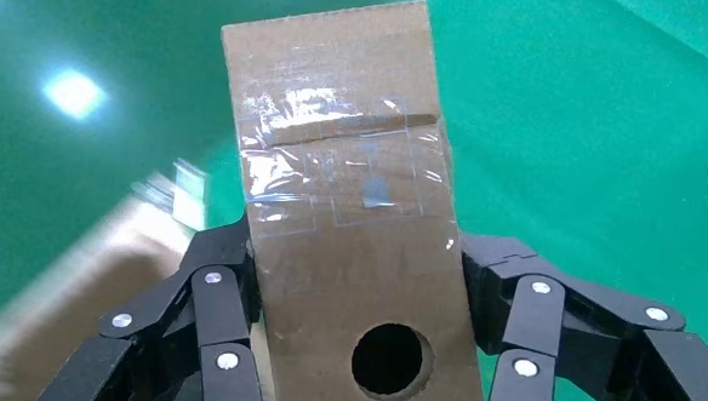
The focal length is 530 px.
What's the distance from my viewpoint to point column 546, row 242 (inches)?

21.3

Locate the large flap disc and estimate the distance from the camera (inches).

No large flap disc in view

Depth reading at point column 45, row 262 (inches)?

21.0

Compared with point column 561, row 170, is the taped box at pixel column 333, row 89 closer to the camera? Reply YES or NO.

YES

